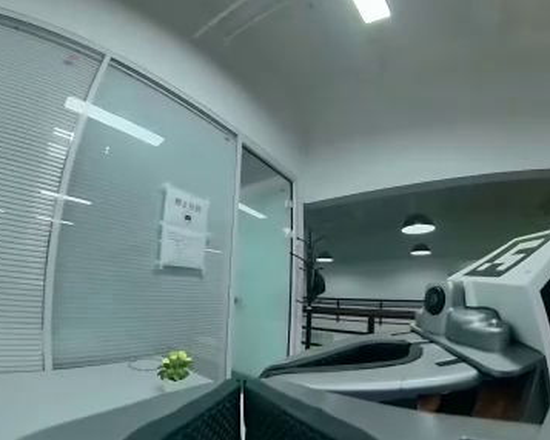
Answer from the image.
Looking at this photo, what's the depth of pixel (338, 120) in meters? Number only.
2.7
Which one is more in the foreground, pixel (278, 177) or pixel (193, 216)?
pixel (193, 216)
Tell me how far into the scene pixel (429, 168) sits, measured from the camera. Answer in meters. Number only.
2.0
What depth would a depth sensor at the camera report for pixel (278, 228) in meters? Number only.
2.2
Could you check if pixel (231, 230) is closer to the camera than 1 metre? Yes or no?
no
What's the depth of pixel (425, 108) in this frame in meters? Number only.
2.1
